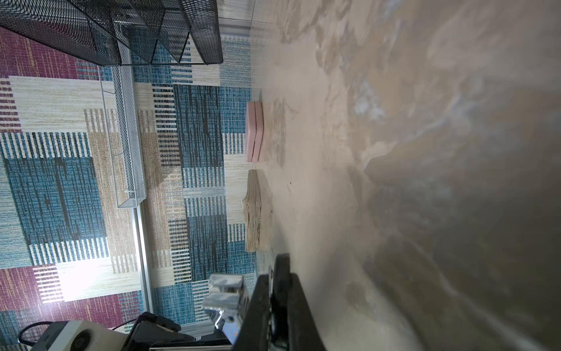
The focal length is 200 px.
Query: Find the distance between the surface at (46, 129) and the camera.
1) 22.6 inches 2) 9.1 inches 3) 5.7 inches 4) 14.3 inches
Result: 1
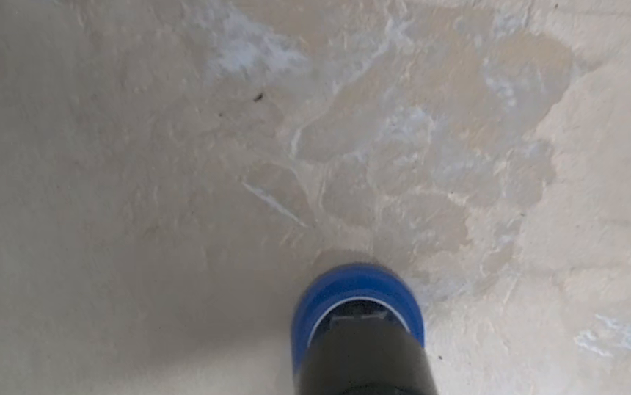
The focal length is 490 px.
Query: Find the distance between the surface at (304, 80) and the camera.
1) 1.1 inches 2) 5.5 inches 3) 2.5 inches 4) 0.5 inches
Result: 2
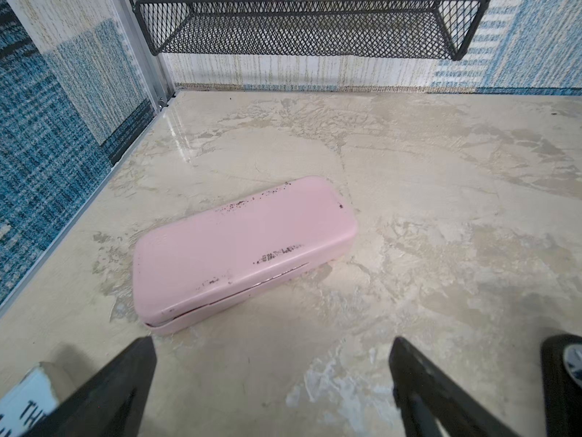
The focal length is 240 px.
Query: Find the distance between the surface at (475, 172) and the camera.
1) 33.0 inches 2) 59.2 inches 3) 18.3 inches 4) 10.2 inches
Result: 4
